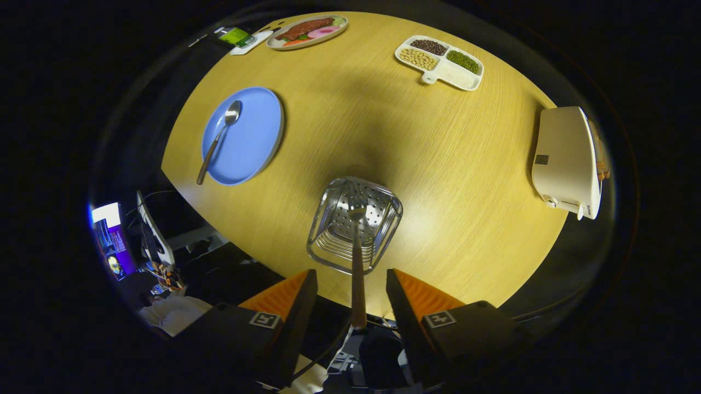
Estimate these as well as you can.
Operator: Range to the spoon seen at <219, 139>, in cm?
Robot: The depth is 27.2 cm.
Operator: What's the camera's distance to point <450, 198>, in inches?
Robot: That's 9.5 in.
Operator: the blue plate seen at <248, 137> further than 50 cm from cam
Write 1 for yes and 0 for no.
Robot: 0
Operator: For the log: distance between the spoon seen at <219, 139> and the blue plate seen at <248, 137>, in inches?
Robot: About 3.6 in apart.
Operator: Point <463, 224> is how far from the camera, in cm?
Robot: 24.5 cm, roughly.
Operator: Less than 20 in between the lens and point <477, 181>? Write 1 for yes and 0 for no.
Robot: 1
